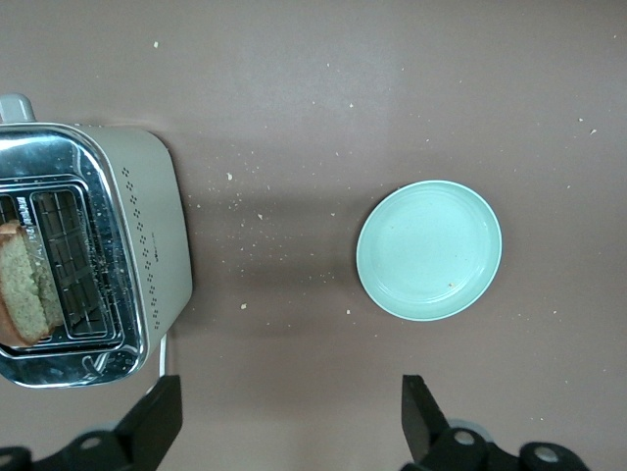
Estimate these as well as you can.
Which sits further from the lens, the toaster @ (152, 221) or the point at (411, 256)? The point at (411, 256)
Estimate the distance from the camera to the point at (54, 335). About 0.352 metres
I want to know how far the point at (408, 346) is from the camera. About 0.575 metres
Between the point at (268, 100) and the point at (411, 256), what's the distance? About 0.283 metres
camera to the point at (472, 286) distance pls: About 0.541 metres
